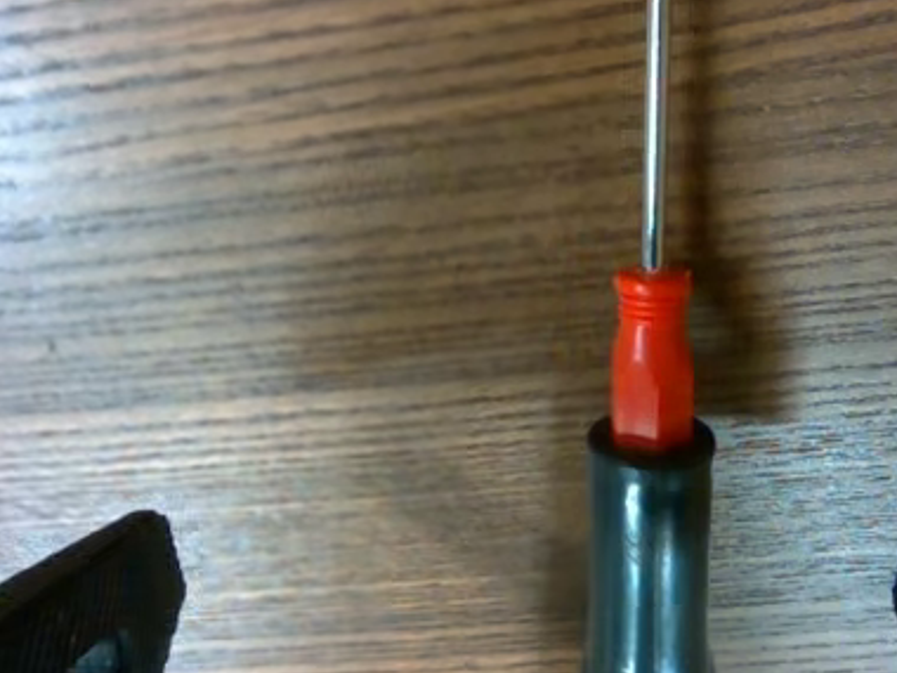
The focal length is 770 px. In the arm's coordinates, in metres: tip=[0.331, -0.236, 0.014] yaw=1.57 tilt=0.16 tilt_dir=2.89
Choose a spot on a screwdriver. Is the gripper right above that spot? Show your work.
Screwdriver: pixel (652, 360)
Going straight down, the gripper lands at: (529, 453)
Offset right in the image ~ 0.016 m
Offset up in the image ~ 0.021 m
Image right, in the arm's axes = (cos(yaw), sin(yaw)) = (cos(1.57), sin(1.57)) = (0.001, 1.000)
Image up, in the arm's axes = (-sin(yaw), cos(yaw)) = (-1.000, 0.001)
Move = offset right * image right + offset up * image up = 0.016 * (0.001, 1.000) + 0.021 * (-1.000, 0.001) = (-0.021, 0.016) m
Target = tip + move = (0.331, -0.236) + (-0.021, 0.016) = (0.310, -0.220) m
Length of the move = sqrt((-0.021)**2 + 0.016**2) = 0.026 m
Lined up (within 0.02 m)? 0.026 >= 0.02, so no
